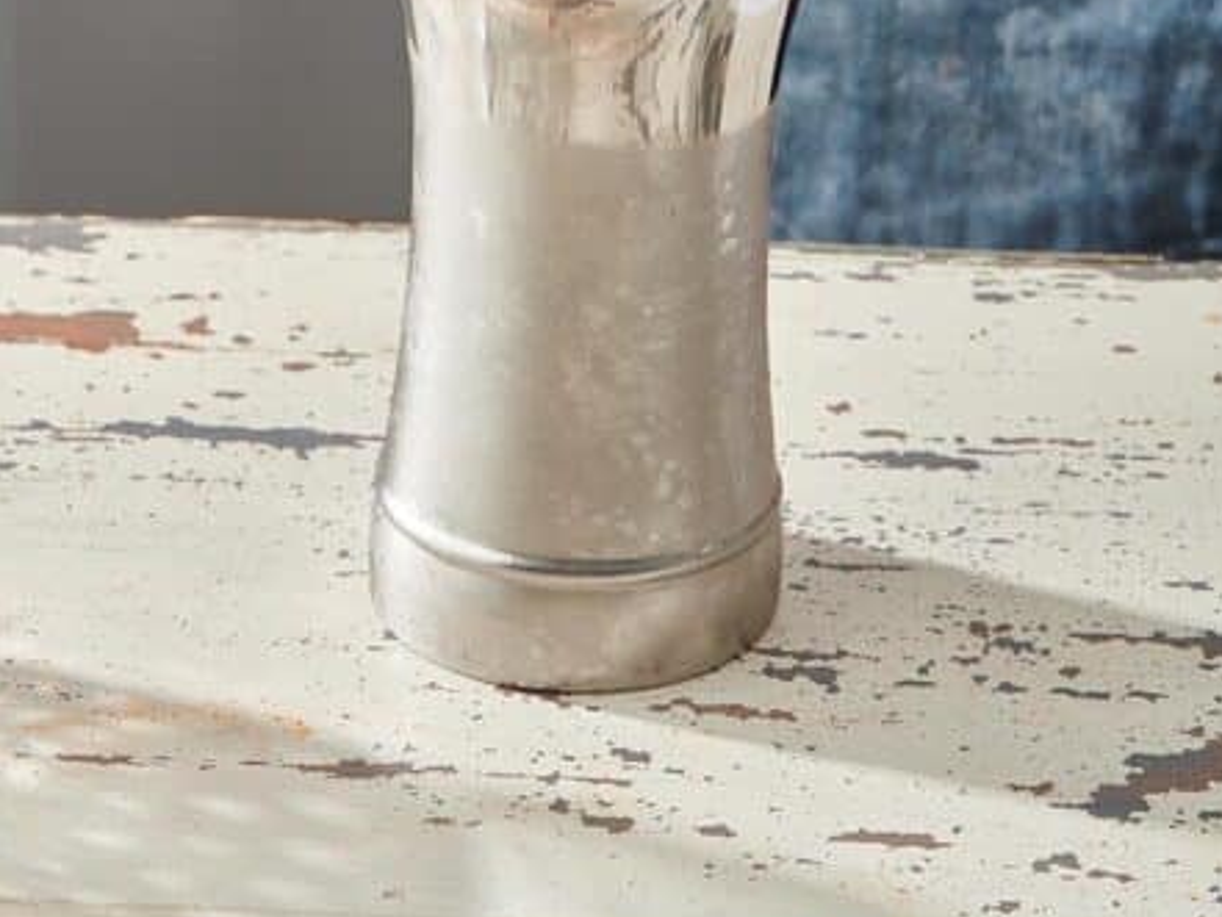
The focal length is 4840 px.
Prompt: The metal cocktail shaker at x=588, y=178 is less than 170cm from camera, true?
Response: yes

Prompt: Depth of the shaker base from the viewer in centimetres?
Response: 97.1cm

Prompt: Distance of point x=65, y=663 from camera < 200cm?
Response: yes

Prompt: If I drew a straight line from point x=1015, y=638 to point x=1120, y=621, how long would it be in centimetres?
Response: 2.4cm

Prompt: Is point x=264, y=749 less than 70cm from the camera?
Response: no

